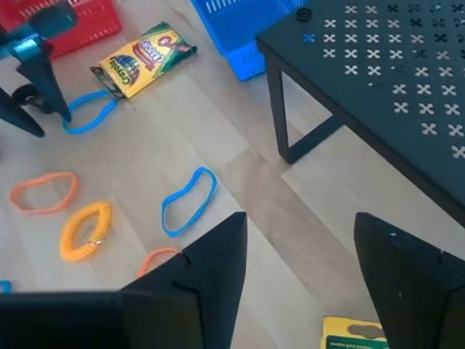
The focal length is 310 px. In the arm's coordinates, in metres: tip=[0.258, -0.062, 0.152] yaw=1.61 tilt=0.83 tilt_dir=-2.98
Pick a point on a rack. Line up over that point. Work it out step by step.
Rack: pixel (451, 97)
Where the gripper would land: (315, 286)
Offset right in the image: about 0.070 m
Offset up in the image: about 0.064 m
Image right, in the arm's axes = (cos(yaw), sin(yaw)) = (cos(1.61), sin(1.61)) = (-0.039, 0.999)
Image up, in the arm's axes = (-sin(yaw), cos(yaw)) = (-0.999, -0.039)
Move = offset right * image right + offset up * image up = 0.070 * (-0.039, 0.999) + 0.064 * (-0.999, -0.039) = (-0.067, 0.067) m
Target = tip + move = (0.258, -0.062) + (-0.067, 0.067) = (0.191, 0.005) m
Distance to move = sqrt((-0.067)^2 + 0.067^2) = 0.095 m
Lined up before moving (within 0.02 m)? 0.095 >= 0.02, so no
